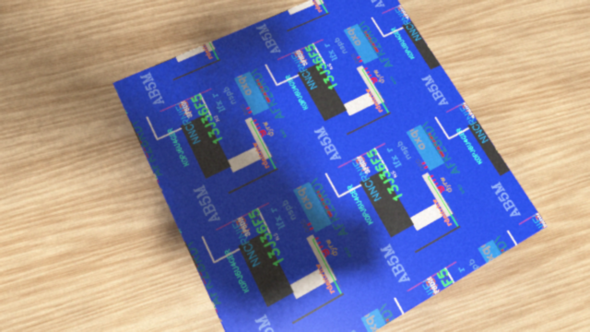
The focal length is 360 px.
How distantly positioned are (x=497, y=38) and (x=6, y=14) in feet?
1.054

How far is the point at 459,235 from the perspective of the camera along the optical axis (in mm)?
181

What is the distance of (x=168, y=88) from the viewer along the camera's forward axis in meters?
0.190

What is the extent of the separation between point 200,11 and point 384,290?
20.3 cm

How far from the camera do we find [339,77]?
0.648 ft

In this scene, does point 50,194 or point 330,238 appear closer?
point 330,238

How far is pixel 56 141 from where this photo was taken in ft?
0.685

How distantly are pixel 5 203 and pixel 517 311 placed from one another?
294 mm

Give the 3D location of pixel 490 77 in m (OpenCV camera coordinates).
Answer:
(0.129, -0.058, 0.236)

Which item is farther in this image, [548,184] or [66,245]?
[548,184]

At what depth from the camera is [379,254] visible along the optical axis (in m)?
0.176

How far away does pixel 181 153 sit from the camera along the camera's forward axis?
18.2cm

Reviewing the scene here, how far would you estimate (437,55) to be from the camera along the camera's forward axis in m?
0.237

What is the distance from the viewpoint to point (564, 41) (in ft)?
0.806

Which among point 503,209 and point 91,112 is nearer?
point 503,209

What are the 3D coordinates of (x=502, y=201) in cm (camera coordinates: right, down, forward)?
(10.9, 1.9, 18.6)

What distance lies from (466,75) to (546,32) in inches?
2.73
